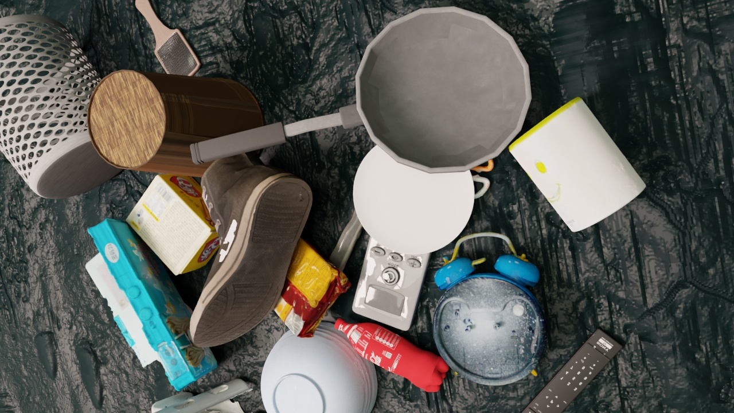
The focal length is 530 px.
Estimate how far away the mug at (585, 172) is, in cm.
51.6
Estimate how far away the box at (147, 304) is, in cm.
69.9
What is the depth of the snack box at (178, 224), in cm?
68.4
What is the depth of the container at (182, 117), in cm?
61.0
